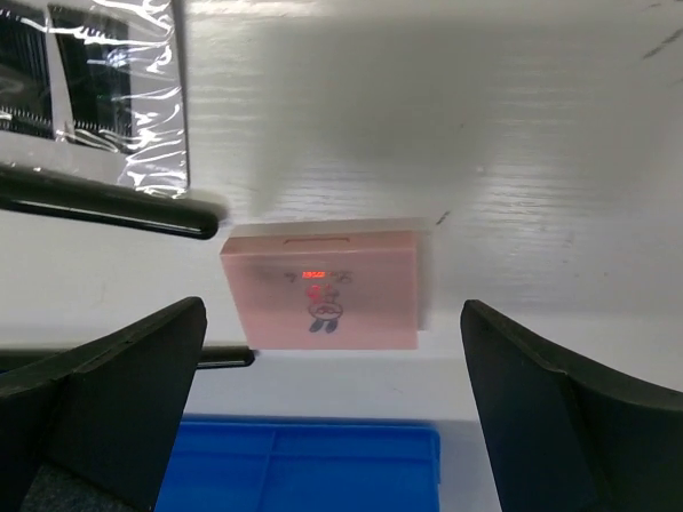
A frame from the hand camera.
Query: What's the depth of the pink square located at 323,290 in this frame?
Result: 6.9 inches
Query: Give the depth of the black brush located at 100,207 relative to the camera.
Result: 6.4 inches
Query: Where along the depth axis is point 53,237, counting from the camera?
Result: 7.2 inches
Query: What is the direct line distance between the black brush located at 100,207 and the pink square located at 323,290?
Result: 3.4 inches
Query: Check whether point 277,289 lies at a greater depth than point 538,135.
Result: yes
